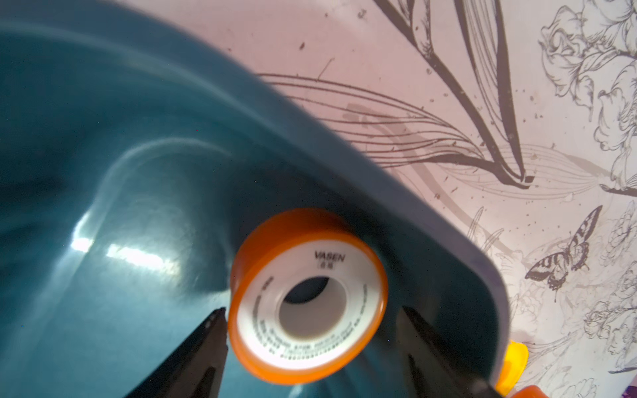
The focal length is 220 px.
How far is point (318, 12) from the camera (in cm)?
9.4
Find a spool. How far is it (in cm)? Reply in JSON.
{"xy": [299, 343], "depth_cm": 9.6}
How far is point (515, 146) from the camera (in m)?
0.15
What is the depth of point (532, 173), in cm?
15.8
